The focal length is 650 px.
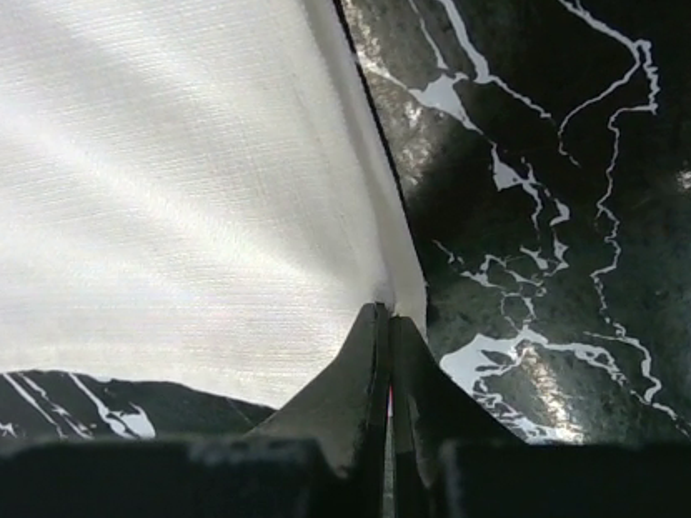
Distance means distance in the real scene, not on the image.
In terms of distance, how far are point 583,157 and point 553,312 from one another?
0.041 meters

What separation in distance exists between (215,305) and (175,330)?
0.78 inches

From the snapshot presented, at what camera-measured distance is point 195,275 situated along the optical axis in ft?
0.551

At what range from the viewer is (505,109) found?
120 mm

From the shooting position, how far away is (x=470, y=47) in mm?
115

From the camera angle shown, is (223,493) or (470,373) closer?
(223,493)

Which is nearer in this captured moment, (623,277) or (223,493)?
(223,493)

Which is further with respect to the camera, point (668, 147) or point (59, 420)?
point (59, 420)

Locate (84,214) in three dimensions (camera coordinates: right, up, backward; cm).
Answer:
(-6.5, 1.1, -16.8)

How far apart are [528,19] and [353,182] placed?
0.155 ft

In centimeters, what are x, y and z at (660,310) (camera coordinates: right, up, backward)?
(6.8, -1.1, -13.6)

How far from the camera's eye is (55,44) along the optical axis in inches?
5.49

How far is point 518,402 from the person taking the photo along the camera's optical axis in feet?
0.554

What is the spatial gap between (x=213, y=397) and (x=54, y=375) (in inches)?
2.58

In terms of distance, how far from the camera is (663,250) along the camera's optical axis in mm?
127

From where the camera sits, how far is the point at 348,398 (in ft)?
0.308

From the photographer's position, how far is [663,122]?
111 millimetres

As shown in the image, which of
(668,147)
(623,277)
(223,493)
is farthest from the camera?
(623,277)

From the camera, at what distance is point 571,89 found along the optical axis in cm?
11.3

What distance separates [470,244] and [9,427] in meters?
0.226

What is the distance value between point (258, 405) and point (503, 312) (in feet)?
0.300

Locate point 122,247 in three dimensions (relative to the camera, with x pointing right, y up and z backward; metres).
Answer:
(-0.057, 0.003, -0.171)

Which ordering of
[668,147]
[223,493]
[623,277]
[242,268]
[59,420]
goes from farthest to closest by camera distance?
[59,420], [242,268], [623,277], [668,147], [223,493]
